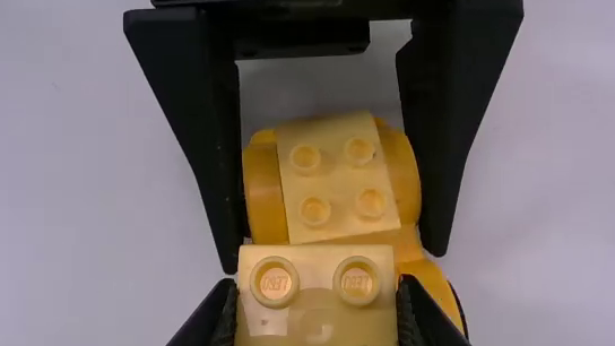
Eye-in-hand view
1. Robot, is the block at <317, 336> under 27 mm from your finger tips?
yes
